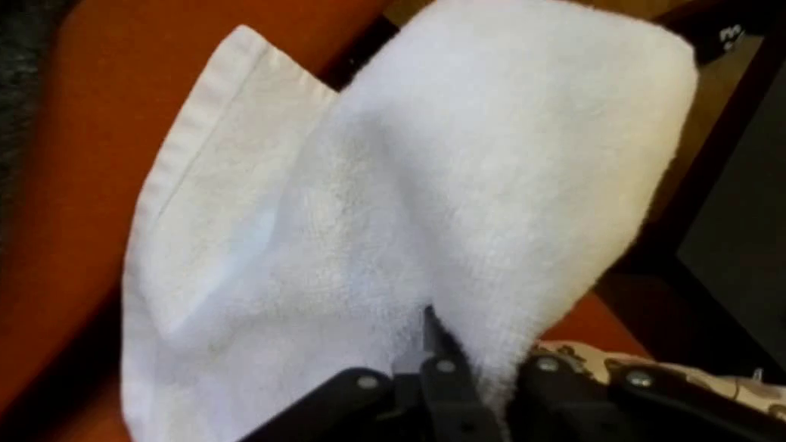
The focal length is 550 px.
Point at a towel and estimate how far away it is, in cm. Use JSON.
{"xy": [440, 188], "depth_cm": 14.2}
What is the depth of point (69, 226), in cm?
20.9
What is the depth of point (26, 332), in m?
0.21
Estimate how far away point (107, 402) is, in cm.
23.0
